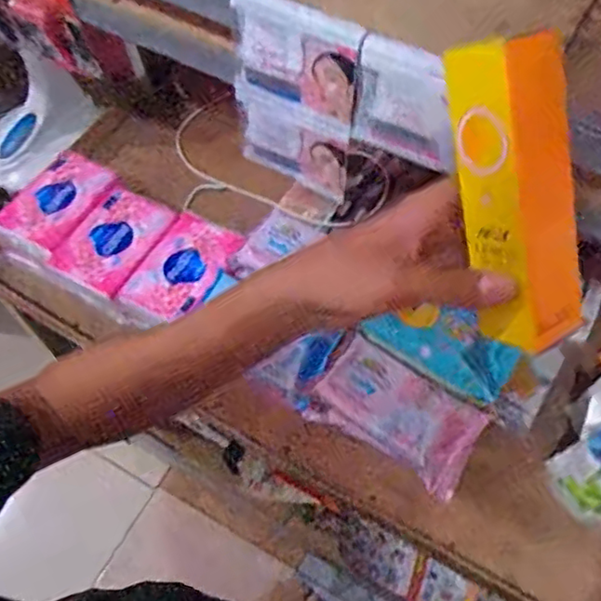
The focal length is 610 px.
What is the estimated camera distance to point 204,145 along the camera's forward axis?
3.725 feet

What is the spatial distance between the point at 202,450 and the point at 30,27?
45.07 inches

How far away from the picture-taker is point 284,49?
1.512ft

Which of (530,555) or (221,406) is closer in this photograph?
(530,555)

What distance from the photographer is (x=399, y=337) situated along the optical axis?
0.715 m

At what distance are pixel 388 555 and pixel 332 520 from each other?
117 millimetres

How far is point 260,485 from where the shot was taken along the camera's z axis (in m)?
1.196

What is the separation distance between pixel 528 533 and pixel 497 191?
0.652 m

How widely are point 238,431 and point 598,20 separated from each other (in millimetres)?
920

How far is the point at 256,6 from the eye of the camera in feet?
1.487

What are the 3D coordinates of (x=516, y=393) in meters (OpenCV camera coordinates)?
(0.287, 0.124, 0.804)

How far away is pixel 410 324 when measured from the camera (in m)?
0.712

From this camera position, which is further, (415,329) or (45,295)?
(45,295)

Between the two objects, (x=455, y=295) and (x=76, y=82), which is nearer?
(x=455, y=295)

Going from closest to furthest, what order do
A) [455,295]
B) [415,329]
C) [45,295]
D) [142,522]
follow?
1. [455,295]
2. [415,329]
3. [45,295]
4. [142,522]

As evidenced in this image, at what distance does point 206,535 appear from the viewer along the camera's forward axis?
60.05 inches

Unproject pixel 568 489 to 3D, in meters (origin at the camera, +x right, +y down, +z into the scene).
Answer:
(0.310, 0.218, 0.702)

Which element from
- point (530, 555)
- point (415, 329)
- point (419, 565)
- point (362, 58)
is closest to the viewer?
point (362, 58)

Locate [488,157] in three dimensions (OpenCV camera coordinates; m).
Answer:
(0.088, -0.067, 0.281)

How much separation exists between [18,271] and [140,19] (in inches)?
19.84

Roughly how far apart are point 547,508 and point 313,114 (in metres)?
0.593

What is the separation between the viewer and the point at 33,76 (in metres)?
1.162

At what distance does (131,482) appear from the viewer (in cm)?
156.6
